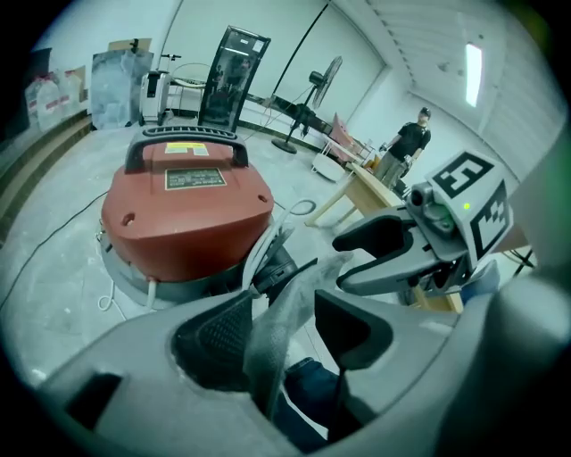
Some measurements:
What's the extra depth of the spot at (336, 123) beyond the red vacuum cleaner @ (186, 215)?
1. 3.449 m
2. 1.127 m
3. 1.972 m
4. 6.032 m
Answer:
3
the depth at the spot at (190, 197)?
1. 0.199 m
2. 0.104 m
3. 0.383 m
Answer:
2
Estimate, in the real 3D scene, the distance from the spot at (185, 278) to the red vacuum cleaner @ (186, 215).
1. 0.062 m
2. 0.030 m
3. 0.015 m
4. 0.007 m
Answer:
1
